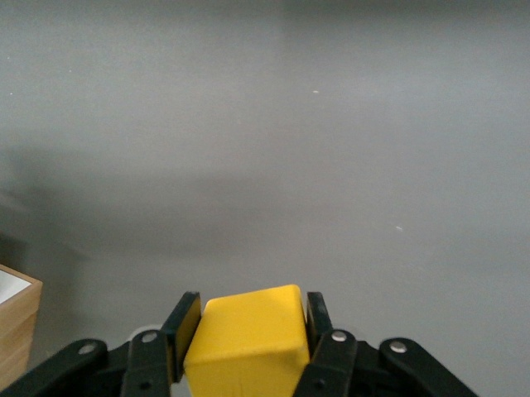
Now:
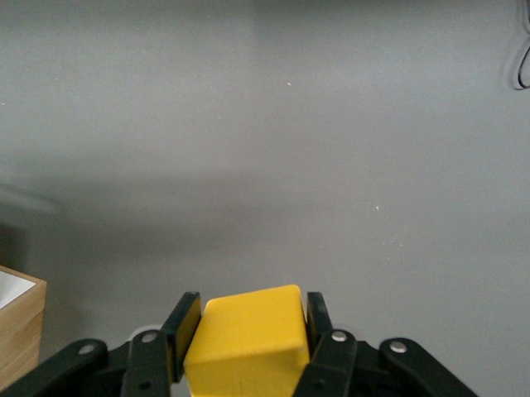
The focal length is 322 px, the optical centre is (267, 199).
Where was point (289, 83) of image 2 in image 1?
[315, 91]
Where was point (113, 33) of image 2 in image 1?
[133, 27]
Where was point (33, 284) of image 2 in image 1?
[28, 284]
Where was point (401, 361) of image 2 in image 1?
on the gripper
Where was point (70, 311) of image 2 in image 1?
[66, 314]
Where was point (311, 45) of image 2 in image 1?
[342, 52]
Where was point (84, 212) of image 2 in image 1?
[88, 213]
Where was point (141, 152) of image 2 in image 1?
[153, 153]
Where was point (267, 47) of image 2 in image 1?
[296, 51]
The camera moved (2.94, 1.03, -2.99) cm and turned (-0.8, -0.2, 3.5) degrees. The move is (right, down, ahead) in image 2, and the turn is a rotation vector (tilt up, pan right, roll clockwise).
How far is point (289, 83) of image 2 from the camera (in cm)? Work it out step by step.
Match in image 1: (315, 91)
Lens distortion: small
Corrected for the turn = (315, 91) rotated by (0.8, 0.2, -3.5) degrees = (310, 83)
Shift in x = 310 − 289 = 21 px
Pixels from centre = 310 − 267 = 43 px
Depth = (focal length × move right − pixels from centre × move ahead) ÷ shift = (322 × 2.94 − 43 × (-2.99)) ÷ 21 = (946.68 − (-128.57)) ÷ 21 = 1075.25 ÷ 21 = 51.2 cm
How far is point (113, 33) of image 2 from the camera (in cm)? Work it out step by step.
Match in image 1: (133, 27)
Lens distortion: small
Corrected for the turn = (133, 27) rotated by (0.8, 0.2, -3.5) degrees = (123, 30)
Shift in x = 123 − 113 = 10 px
Pixels from centre = 123 − 267 = -144 px
Depth = (focal length × move right − pixels from centre × move ahead) ÷ shift = (322 × 2.94 − (-144) × (-2.99)) ÷ 10 = (946.68 − 430.56) ÷ 10 = 516.12 ÷ 10 = 51.6 cm
